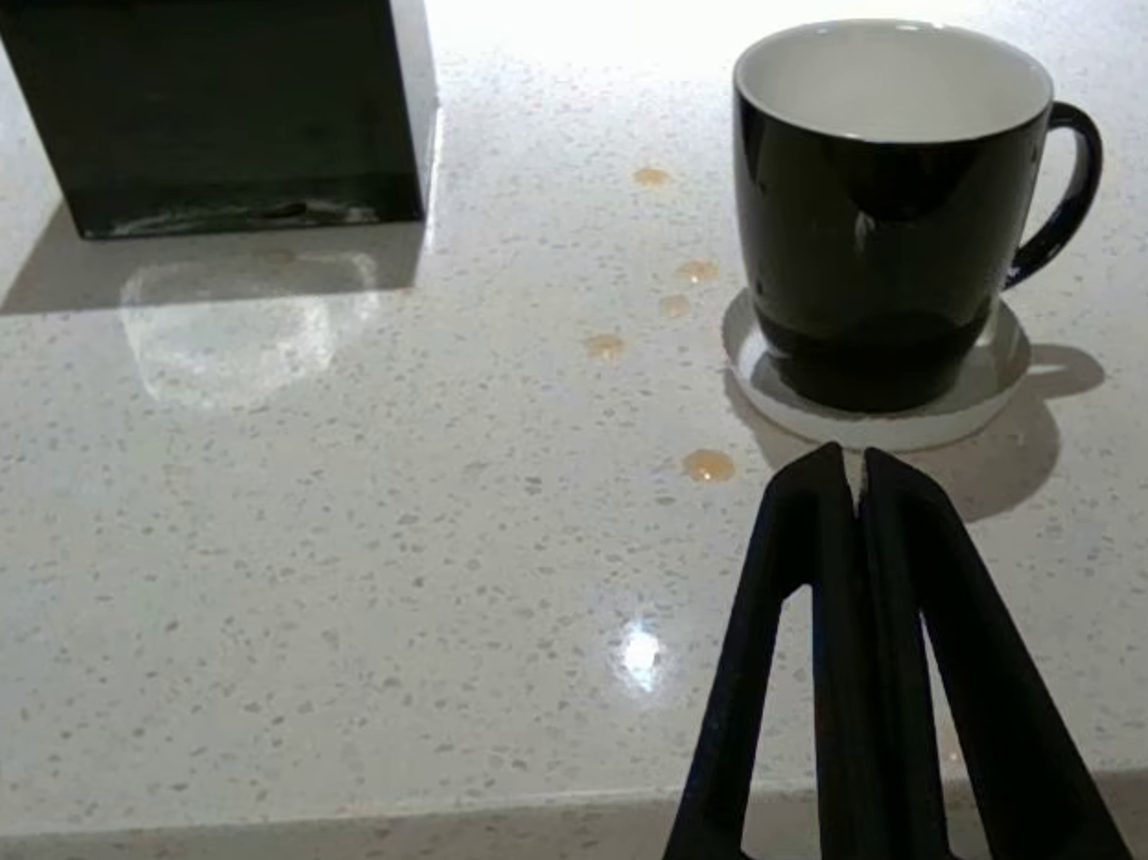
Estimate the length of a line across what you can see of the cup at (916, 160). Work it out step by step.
Physical size ≈ 12.3 cm
Endpoints: (916, 21), (916, 406)
Size in pixels = 406 - 21 = 385 px
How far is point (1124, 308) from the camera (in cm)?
44.5
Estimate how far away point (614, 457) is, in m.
0.375
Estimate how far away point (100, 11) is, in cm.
41.5
